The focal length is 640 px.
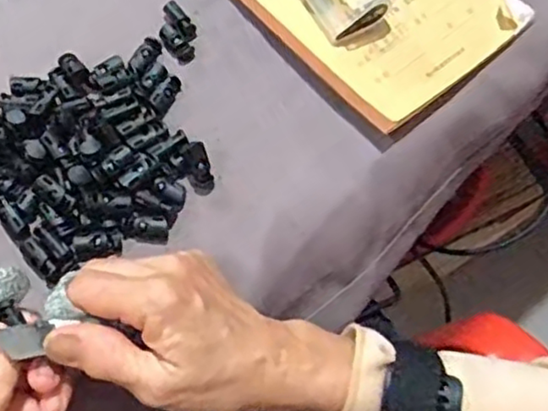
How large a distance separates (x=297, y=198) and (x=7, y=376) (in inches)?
7.53

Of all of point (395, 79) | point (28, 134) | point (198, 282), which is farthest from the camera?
point (395, 79)

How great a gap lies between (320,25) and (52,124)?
0.189 metres

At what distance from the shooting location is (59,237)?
14.37 inches

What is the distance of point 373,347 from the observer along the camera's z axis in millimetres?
332

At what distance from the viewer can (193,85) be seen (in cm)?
42.3

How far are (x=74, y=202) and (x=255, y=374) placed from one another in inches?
5.67

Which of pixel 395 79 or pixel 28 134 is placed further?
pixel 395 79

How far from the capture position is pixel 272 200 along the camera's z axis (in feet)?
1.302

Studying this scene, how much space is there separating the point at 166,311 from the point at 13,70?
0.703ft

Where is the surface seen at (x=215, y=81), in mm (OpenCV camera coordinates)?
(-40, -84, 428)

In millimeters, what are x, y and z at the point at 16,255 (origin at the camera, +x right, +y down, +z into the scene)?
(-150, 30, 365)

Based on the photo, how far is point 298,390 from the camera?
0.324m

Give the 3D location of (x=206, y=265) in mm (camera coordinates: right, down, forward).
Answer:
(-36, 32, 344)

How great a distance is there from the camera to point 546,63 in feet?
1.491

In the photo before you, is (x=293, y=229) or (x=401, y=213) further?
(x=401, y=213)

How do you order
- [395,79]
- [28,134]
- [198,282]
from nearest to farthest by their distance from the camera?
[198,282], [28,134], [395,79]

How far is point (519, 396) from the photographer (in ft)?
1.114

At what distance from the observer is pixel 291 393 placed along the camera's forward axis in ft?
1.062

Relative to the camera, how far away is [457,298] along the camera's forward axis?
36.70 inches

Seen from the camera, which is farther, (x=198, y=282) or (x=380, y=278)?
(x=380, y=278)

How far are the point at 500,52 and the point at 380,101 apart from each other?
96mm
